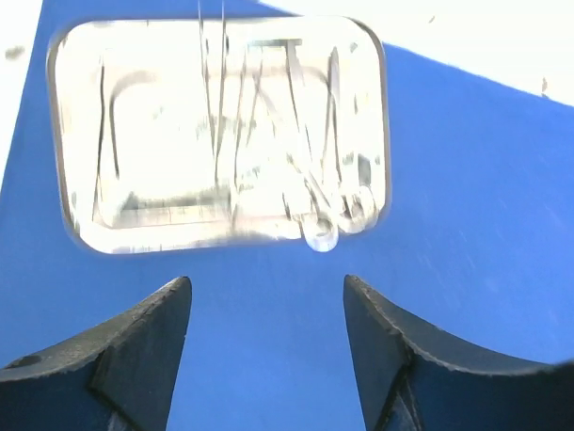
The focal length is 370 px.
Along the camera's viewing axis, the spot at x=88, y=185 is 28 cm out.
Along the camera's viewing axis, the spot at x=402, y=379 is 8 cm out.
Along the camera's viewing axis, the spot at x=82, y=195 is 28 cm out.
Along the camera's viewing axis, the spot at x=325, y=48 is 29 cm out.
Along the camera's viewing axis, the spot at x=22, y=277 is 28 cm out.
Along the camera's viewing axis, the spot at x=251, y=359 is 30 cm out.
